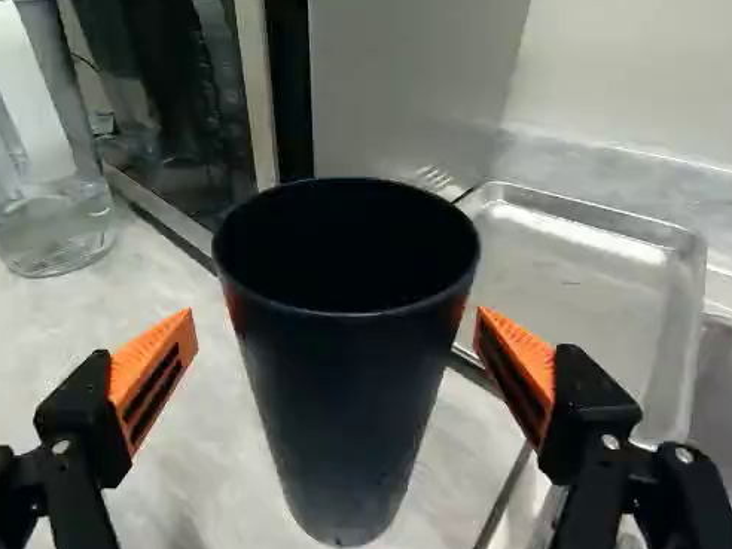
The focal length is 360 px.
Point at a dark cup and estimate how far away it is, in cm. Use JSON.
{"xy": [345, 274], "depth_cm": 17.8}
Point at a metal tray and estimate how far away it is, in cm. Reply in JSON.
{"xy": [607, 281], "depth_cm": 35.2}
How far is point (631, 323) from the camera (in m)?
0.302
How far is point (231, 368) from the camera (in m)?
0.271
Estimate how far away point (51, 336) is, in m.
0.299
